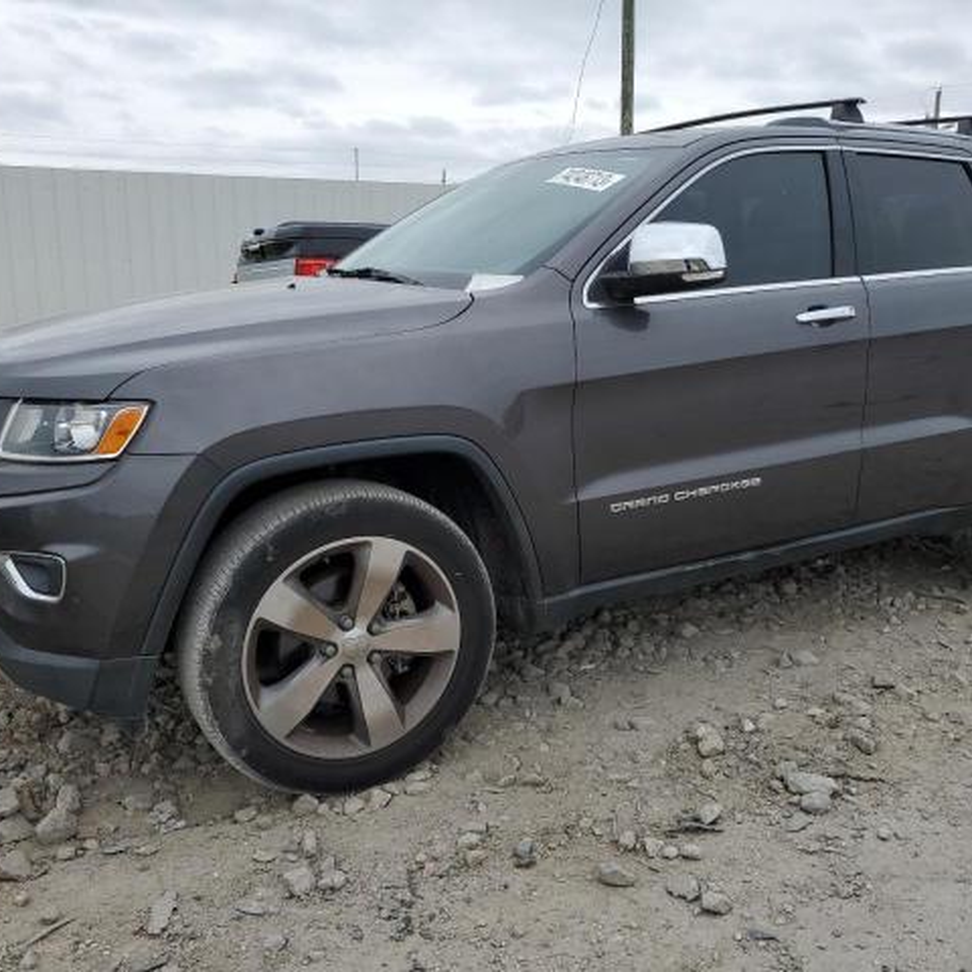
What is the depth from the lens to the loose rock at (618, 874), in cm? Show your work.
Opposite edges: (594, 872), (637, 879)
Actual size parallel to the image plane ~ 10.2 cm
Size in the image = sqrt((637 - 594)**2 + (879 - 872)**2) = 44 px
Focal length ~ 1080 px
Distance from the camera = focal length * actual size / size in the image = 1080 * 10.2 / 44 = 250.4 cm
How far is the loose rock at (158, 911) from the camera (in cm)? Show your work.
Opposite edges: (170, 891), (154, 936)
Actual size parallel to the image plane ~ 10.5 cm
Size in the image = sqrt((170 - 154)**2 + (936 - 891)**2) = 48 px
Distance from the camera = focal length * actual size / size in the image = 1080 * 10.5 / 48 = 236.2 cm
